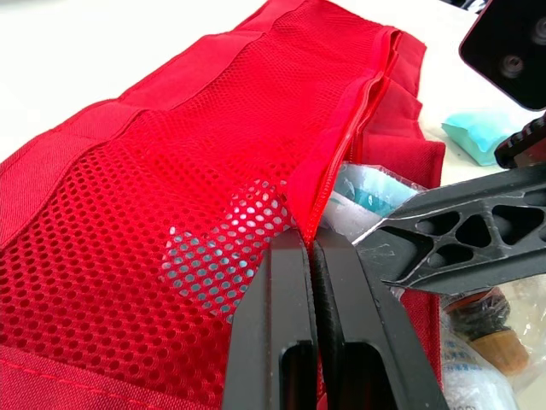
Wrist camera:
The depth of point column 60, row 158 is 13.3cm.
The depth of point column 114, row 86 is 20.3cm.
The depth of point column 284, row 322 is 6.0cm.
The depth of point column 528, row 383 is 14.2cm.
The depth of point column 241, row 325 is 6.1cm.
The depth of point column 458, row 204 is 9.2cm.
